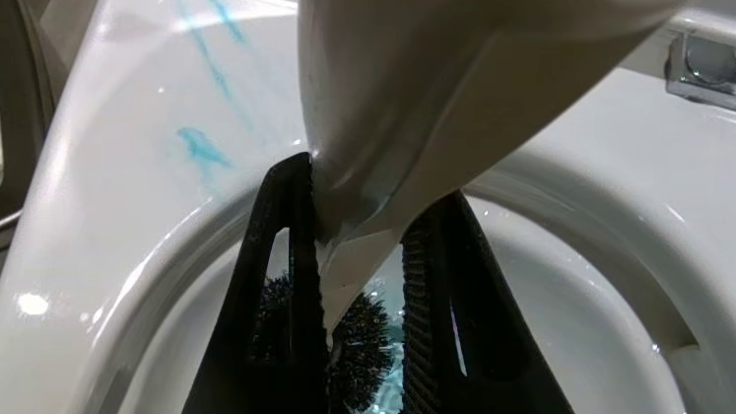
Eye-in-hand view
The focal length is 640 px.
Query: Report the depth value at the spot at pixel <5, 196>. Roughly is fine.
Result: 15in.
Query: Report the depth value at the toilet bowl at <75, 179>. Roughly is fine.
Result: 10in.
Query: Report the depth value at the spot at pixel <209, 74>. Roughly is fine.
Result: 11in.
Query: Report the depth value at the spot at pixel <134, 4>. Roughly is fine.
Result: 11in.
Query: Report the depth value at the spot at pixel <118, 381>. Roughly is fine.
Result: 11in.
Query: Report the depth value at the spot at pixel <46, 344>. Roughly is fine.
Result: 9in.
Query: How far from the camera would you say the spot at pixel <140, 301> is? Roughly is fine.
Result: 10in.
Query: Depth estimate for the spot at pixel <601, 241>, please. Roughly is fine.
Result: 13in.
